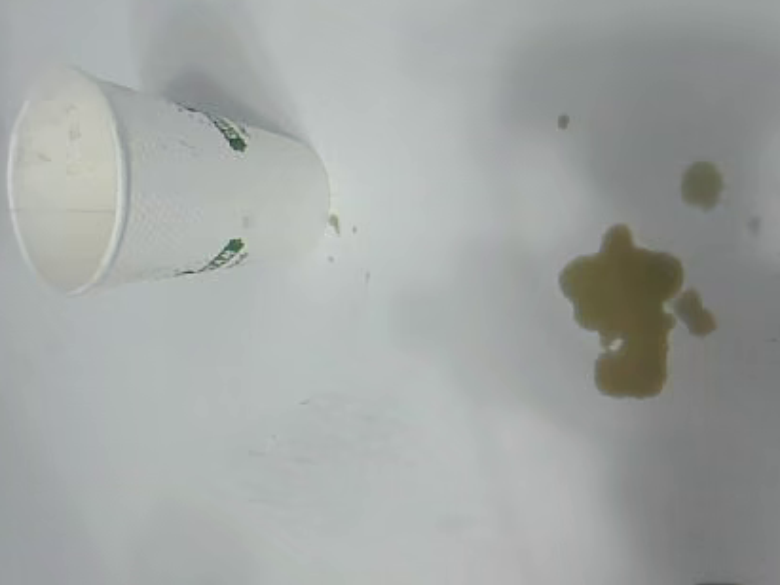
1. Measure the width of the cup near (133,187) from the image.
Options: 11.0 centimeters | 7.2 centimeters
7.2 centimeters
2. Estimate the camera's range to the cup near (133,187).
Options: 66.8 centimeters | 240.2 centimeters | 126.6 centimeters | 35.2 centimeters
35.2 centimeters
